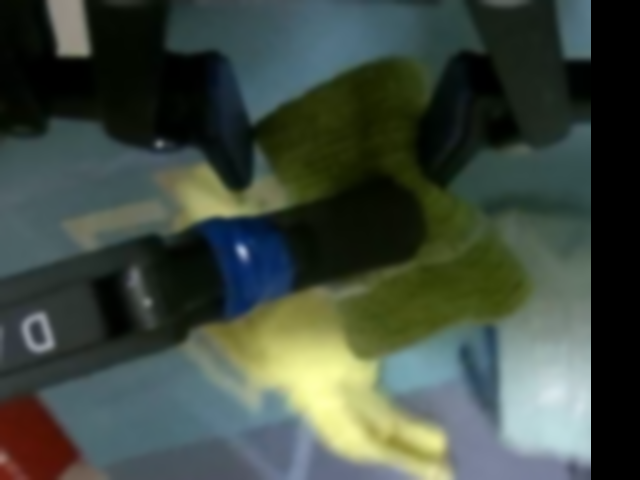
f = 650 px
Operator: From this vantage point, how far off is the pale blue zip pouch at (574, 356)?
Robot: 22.5 cm.
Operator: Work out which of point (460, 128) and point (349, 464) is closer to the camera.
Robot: Point (460, 128).
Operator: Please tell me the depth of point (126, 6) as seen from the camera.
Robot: 6.6 cm.
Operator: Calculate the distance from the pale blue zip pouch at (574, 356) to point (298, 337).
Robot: 10.7 cm.
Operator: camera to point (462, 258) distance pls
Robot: 15.8 cm.
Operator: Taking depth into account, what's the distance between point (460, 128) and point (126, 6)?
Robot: 6.8 cm.
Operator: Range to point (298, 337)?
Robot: 24.9 cm.
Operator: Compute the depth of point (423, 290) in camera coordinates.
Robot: 16.0 cm.
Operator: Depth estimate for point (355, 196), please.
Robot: 14.3 cm.
